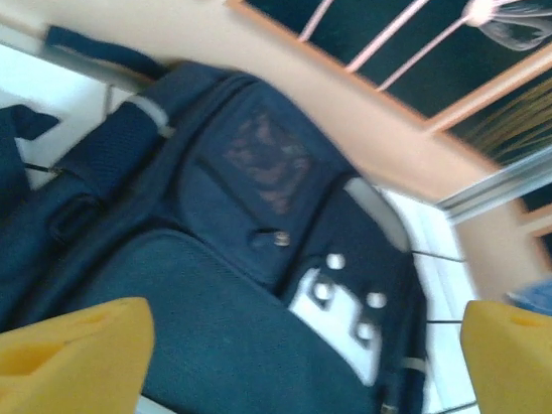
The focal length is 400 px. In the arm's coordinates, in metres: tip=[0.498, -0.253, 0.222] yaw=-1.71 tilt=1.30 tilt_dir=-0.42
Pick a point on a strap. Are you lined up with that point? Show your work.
Strap: pixel (126, 56)
Spot straight below the gripper: below the image
Offset right in the image ≈ -0.044 m
Offset up in the image ≈ 0.282 m
Image right, in the arm's axes = (cos(yaw), sin(yaw)) = (cos(-1.71), sin(-1.71)) = (-0.139, -0.990)
Image up, in the arm's axes = (-sin(yaw), cos(yaw)) = (0.990, -0.139)
Move = offset right · image right + offset up · image up = -0.044 · (-0.139, -0.990) + 0.282 · (0.990, -0.139) = (0.285, 0.004) m
Goal = tip + move = (0.498, -0.253) + (0.285, 0.004) = (0.783, -0.249) m
Distance to move = √(0.285² + 0.004²) = 0.285 m
Lined up (within 0.02 m)? 0.285 ≥ 0.02, so no
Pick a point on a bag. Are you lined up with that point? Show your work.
Bag: pixel (207, 202)
Spot straight below the gripper: below the image
Offset right in the image ≈ 0.043 m
Offset up in the image ≈ 0.138 m
Image right, in the arm's axes = (cos(yaw), sin(yaw)) = (cos(-1.71), sin(-1.71)) = (-0.139, -0.990)
Image up, in the arm's axes = (-sin(yaw), cos(yaw)) = (0.990, -0.139)
Move = offset right · image right + offset up · image up = 0.043 · (-0.139, -0.990) + 0.138 · (0.990, -0.139) = (0.131, -0.062) m
Goal = tip + move = (0.498, -0.253) + (0.131, -0.062) = (0.629, -0.315) m
Distance to move = √(0.131² + (-0.062)²) = 0.145 m
Lined up (within 0.02 m)? 0.145 ≥ 0.02, so no
